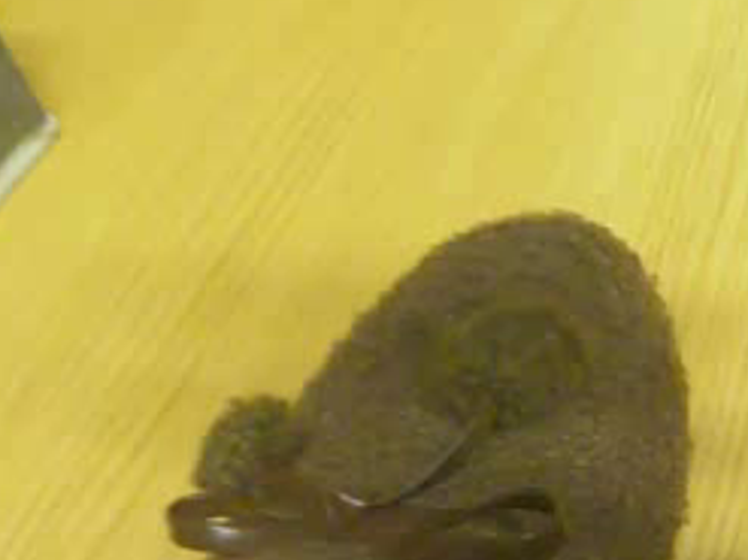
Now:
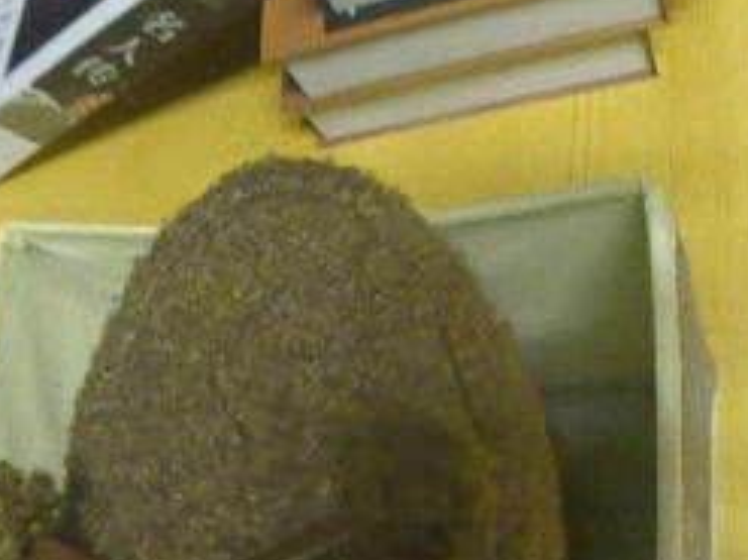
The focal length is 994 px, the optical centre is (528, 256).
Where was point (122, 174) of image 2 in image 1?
out of view
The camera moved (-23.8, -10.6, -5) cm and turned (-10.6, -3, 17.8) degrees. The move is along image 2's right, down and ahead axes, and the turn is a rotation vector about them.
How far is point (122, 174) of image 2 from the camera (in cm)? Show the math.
Same point in image 1: out of view, so can't triangulate
Estimated depth ~ 50.9 cm
